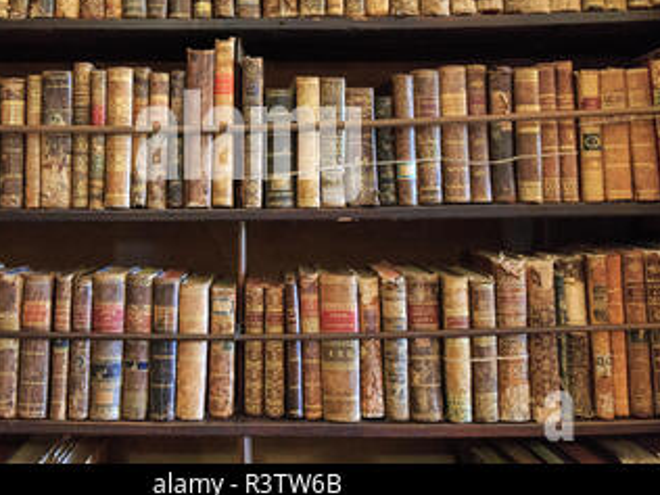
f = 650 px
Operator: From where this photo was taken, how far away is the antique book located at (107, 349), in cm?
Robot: about 79.2 cm
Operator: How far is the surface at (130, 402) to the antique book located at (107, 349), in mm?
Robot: about 70 mm
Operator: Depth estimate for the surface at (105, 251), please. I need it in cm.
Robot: about 101.4 cm
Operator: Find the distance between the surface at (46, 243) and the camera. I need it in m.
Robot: about 1.015 m
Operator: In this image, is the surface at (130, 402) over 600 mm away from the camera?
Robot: yes
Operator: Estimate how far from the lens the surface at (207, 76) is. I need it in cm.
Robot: about 81.2 cm
